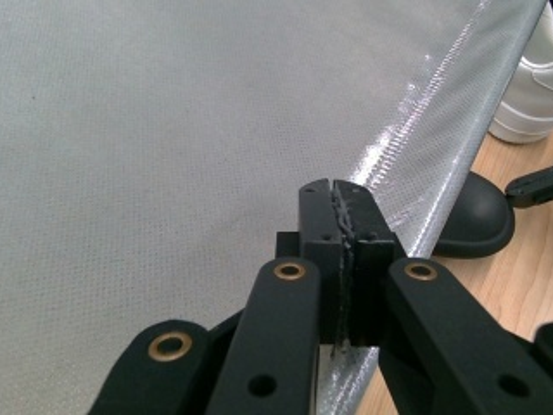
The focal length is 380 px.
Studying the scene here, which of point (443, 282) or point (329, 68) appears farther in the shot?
point (329, 68)

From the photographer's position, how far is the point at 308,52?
6.38 inches

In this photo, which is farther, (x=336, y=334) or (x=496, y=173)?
(x=496, y=173)

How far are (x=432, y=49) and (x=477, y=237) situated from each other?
7.34 inches

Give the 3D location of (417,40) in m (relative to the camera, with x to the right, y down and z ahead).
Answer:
(0.064, -0.075, 0.165)

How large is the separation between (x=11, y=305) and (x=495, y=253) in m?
0.319

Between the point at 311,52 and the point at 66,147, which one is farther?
the point at 311,52

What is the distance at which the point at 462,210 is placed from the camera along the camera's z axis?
0.302 m

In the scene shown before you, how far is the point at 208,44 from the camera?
157 mm

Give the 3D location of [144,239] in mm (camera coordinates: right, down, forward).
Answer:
(-44, 11, 126)

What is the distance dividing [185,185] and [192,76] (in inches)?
1.86

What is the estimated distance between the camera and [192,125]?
14.4 cm

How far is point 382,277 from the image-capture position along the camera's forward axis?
0.078m

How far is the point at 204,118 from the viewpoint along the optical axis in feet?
0.478

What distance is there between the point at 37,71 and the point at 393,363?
0.507 feet

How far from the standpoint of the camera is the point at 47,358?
105 mm

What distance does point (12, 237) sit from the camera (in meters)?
0.120
